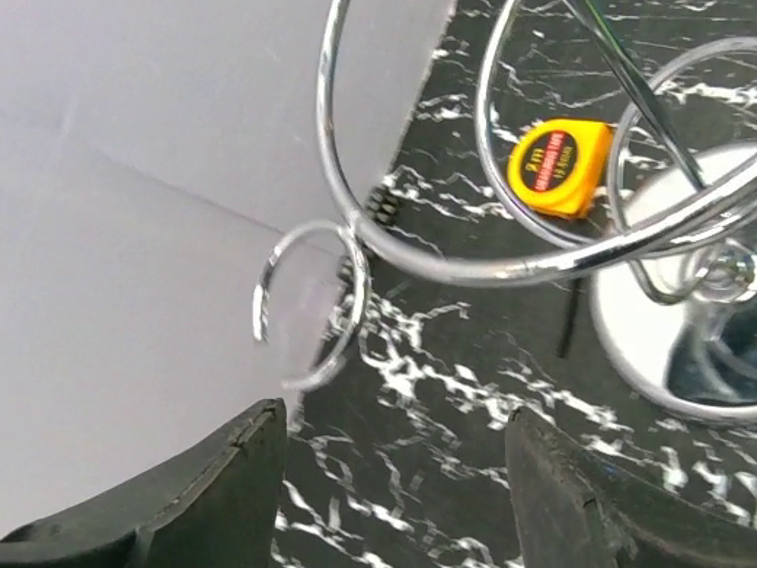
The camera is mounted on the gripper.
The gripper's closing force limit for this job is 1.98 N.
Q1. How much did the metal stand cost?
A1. I can't tell the stand's price from a photo.

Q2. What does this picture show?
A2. A gripper's two dark jaws are in front of a shiny curved metal stand, with a yellow tape measure on a black surface with white marbling and a plain pale surface to the left.

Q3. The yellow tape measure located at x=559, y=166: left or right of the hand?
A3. right

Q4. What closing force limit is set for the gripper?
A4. The closing force limit is set to 1.98 N.

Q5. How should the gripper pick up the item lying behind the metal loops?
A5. Move around the metal loops without snagging them, then grip the item firmly by its sides.

